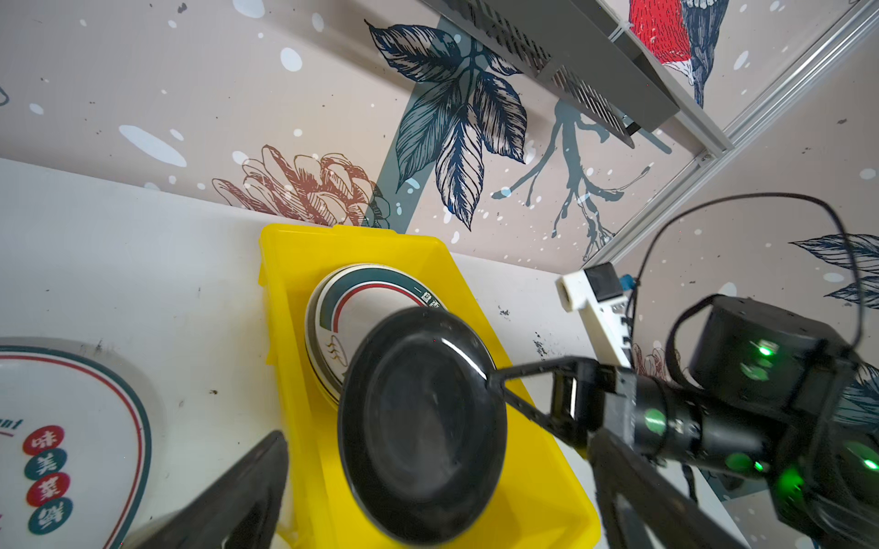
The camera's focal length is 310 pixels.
Q: Would the lettered plate @ column 74, row 426 be on the right or left hand side of a person looking over the camera's shoulder?
[A] right [B] left
A: B
Q: Is the left half of the image free of the part of the lettered plate @ column 74, row 426?
[A] no [B] yes
A: A
